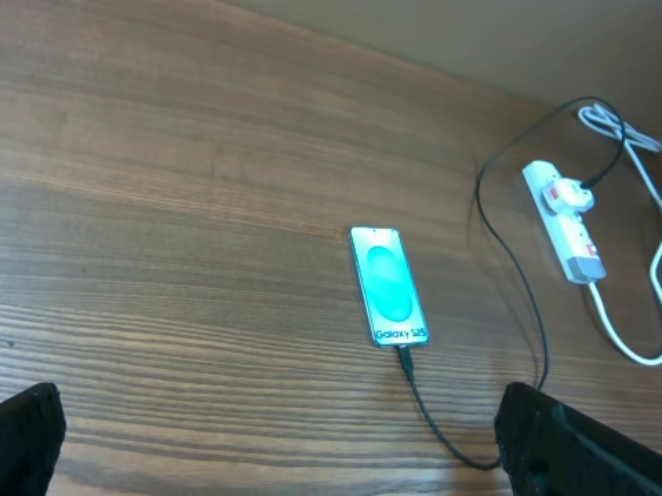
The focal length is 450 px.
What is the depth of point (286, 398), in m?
0.41
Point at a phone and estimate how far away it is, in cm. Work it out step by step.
Pixel: (397, 324)
Endpoints: (375, 228), (402, 345)
Apparent size = sqrt((402 - 375)^2 + (345 - 228)^2) = 120 px
Real size: about 14.1 cm
Depth = focal length * real size / apparent size = 450 * 14.1 / 120 = 52.9 cm
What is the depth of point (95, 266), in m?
0.41
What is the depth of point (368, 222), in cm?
55.2
